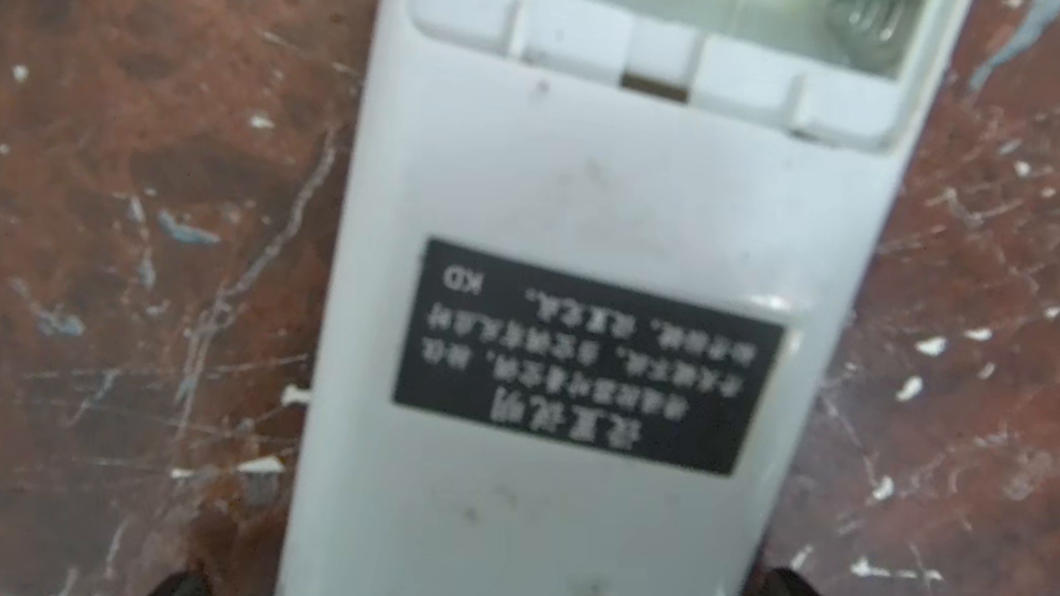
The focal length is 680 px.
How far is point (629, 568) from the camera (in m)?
0.075
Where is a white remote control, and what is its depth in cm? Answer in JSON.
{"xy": [524, 480], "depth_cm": 7.2}
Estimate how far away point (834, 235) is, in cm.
6.7
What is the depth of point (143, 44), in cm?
7.8
